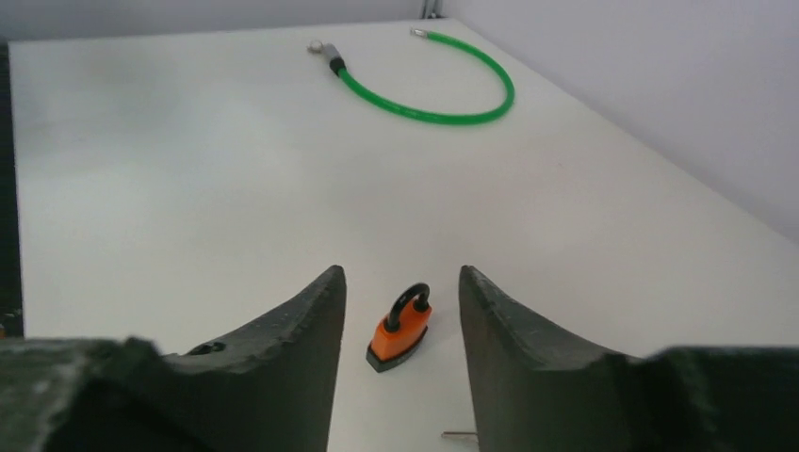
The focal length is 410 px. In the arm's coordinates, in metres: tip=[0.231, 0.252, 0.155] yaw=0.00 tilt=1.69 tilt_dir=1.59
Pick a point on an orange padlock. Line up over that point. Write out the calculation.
Orange padlock: at (400, 330)
Going straight down, the gripper lands at: (366, 426)
Error right in the picture ≈ 0.016 m
Error up in the picture ≈ 0.045 m
Picture right, in the arm's axes = (cos(yaw), sin(yaw)) = (cos(0.00), sin(0.00)) = (1.000, 0.000)
Picture up, in the arm's axes = (-sin(yaw), cos(yaw)) = (0.000, 1.000)
Move = error right × picture right + error up × picture up = 0.016 × (1.000, 0.000) + 0.045 × (0.000, 1.000) = (0.016, 0.045) m
New position = tip + move = (0.231, 0.252) + (0.016, 0.045) = (0.247, 0.297) m
Length of the move = √(0.016² + 0.045²) = 0.048 m
Lined up to begin with (within 0.02 m)? 0.048 ≥ 0.02, so no
